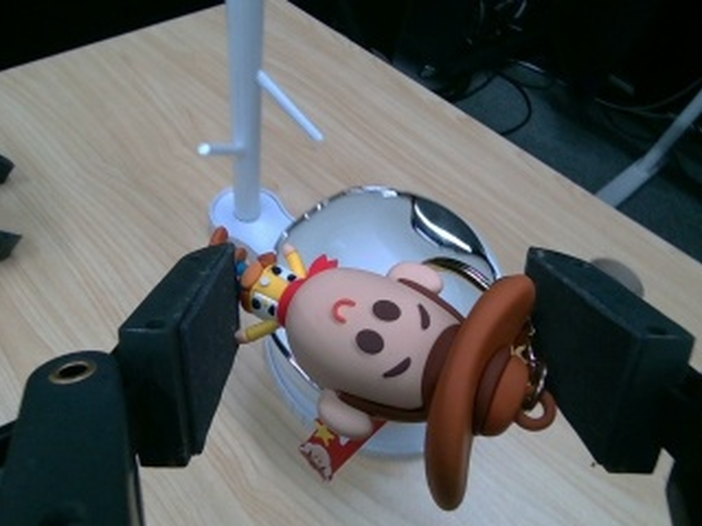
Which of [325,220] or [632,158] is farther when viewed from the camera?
[632,158]

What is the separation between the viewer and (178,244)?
366 mm

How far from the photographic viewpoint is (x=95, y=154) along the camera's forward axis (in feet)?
1.355

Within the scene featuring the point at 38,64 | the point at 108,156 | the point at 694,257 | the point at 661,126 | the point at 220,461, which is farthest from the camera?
the point at 661,126

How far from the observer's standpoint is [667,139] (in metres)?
1.424

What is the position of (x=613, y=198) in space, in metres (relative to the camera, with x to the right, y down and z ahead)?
(0.783, -0.194, 1.440)

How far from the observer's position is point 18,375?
290 millimetres

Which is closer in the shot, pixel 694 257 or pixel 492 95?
pixel 694 257

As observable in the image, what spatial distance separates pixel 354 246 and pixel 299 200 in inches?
4.55

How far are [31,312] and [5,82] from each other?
11.04 inches

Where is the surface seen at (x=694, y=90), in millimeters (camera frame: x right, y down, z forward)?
(1144, -575, 1608)

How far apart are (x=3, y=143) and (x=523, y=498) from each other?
0.491 meters

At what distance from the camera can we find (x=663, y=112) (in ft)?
5.534

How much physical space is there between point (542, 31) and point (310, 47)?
1610mm

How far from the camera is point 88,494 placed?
46mm

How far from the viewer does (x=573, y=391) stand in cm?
8.2

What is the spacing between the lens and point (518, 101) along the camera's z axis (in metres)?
1.706

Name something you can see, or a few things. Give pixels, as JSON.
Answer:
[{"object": "cowboy figure keychain", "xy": [391, 362]}]
